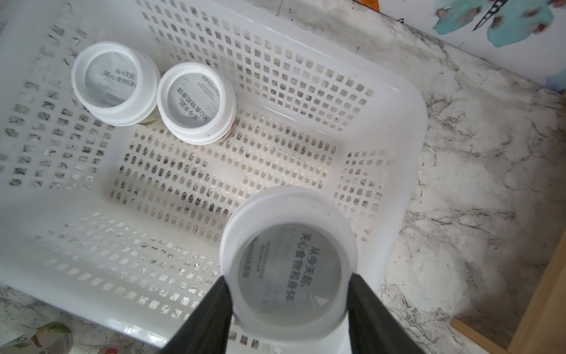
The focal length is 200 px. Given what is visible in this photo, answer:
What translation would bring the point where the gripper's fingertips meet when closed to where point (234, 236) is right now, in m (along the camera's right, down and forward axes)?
(-0.022, -0.026, -0.010)

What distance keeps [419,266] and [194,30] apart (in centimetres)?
38.7

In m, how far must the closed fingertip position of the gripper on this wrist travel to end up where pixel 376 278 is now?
0.111

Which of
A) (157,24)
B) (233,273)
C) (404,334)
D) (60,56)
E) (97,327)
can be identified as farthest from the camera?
(97,327)

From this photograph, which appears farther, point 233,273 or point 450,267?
point 450,267

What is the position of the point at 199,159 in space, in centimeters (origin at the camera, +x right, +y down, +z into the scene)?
(-11.3, -2.0, 26.5)

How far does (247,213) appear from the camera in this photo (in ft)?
0.285

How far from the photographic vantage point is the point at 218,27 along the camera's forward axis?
0.189 m

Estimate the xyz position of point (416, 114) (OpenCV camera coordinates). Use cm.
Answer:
(11.6, -5.0, 17.4)

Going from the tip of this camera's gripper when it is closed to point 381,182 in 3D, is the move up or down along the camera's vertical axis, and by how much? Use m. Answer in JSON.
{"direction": "up", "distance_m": 0.045}

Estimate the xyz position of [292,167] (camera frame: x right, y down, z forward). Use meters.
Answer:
(0.012, -0.011, 0.267)

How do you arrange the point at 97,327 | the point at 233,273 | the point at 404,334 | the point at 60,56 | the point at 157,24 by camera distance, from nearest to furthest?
the point at 404,334 → the point at 233,273 → the point at 60,56 → the point at 157,24 → the point at 97,327

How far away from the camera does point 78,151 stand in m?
0.208

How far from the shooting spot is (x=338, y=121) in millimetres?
243

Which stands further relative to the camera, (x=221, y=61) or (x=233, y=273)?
(x=221, y=61)

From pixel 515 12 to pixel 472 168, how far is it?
0.595 feet

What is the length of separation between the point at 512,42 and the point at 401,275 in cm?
33.1

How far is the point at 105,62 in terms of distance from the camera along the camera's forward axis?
0.182m

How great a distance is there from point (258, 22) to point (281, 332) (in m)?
0.207

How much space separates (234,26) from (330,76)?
10.0 cm

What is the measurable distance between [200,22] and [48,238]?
23.5cm

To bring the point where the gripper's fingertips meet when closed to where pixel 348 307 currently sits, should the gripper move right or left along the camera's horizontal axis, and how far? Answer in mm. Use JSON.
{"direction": "right", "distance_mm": 28}

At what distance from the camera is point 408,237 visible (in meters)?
0.277

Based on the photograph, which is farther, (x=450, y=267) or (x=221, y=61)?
(x=450, y=267)

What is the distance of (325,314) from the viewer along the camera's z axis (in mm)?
88

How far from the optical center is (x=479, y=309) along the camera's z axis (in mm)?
278

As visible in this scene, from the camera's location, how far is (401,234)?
0.277 m
